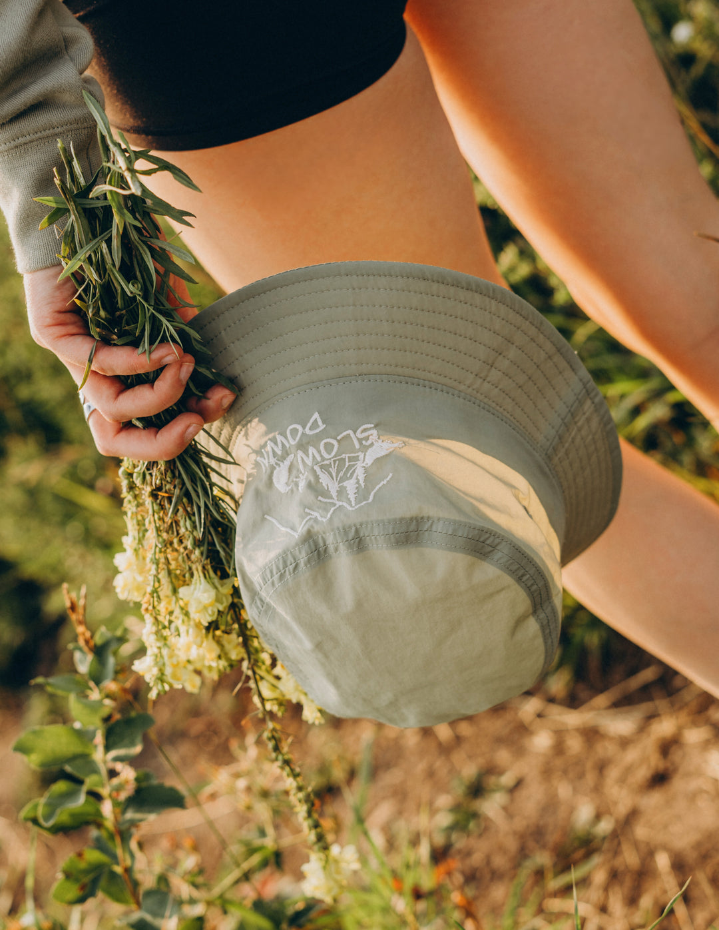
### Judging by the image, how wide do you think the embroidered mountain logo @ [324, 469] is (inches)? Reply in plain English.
Edge to edge, the embroidered mountain logo @ [324, 469] spans 2.7 in.

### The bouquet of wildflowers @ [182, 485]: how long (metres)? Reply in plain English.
The longest visible dimension of the bouquet of wildflowers @ [182, 485] is 0.472 m.

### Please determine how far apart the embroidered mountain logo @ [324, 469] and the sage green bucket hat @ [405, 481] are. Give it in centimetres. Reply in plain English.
The 3D distance between the embroidered mountain logo @ [324, 469] and the sage green bucket hat @ [405, 481] comes to 4.3 cm.

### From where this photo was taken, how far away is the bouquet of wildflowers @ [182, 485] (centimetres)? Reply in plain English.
From the viewpoint of this photo, the bouquet of wildflowers @ [182, 485] is 55.3 cm away.

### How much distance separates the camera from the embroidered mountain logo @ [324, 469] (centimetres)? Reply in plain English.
From where the picture was taken, the embroidered mountain logo @ [324, 469] is about 50.6 cm away.

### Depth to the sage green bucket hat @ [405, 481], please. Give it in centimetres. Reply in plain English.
Measured from the camera, the sage green bucket hat @ [405, 481] is 49.2 cm away.

